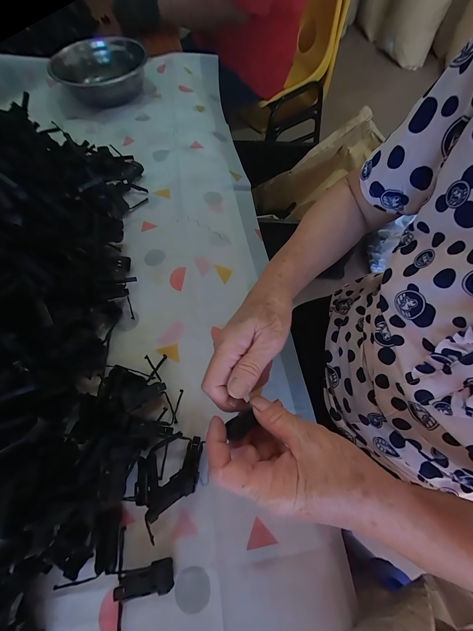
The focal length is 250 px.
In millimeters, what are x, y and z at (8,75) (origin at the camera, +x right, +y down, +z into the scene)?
(-476, -502, 515)

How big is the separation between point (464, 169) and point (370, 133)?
87.4cm

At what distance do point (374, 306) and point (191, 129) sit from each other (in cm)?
49.4

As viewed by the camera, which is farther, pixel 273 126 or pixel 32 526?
pixel 273 126

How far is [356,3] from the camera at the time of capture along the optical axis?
1.465 m

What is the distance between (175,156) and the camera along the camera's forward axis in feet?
1.524

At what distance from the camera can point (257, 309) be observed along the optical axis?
0.223 metres

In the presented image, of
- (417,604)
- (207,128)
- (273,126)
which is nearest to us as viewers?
(417,604)

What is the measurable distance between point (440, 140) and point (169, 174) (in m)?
0.392

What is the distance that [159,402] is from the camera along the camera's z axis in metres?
0.295

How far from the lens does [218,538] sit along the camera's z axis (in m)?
0.241

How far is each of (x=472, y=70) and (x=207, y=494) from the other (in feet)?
1.389

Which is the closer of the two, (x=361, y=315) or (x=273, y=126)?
(x=361, y=315)

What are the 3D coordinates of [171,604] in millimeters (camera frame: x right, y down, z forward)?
(-58, 258, 220)

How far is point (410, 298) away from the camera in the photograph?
24.4cm

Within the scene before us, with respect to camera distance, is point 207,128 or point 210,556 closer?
point 210,556

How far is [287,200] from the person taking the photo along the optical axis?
1015 millimetres

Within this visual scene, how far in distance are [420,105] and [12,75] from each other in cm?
77.1

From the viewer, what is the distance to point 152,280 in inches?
14.16

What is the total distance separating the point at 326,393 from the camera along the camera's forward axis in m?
0.370

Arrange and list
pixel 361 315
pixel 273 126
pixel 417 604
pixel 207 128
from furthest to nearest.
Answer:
pixel 273 126 → pixel 207 128 → pixel 361 315 → pixel 417 604

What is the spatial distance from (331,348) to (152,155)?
0.476 meters

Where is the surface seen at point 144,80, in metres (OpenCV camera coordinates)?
(-0.210, -0.538, 0.564)
